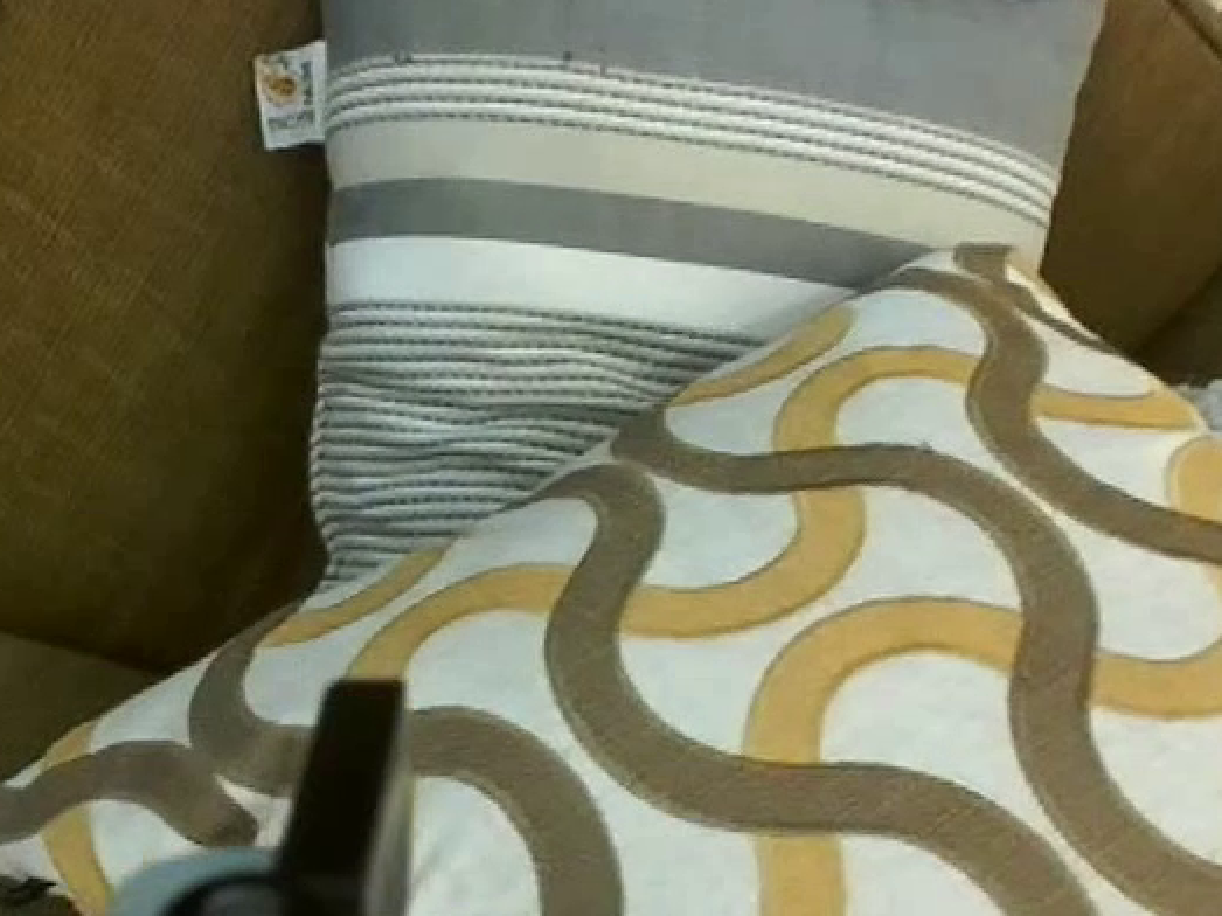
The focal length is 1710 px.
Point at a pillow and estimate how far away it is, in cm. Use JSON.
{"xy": [667, 129], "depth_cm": 68.5}
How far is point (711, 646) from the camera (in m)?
0.492
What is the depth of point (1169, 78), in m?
0.816
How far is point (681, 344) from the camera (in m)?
0.689
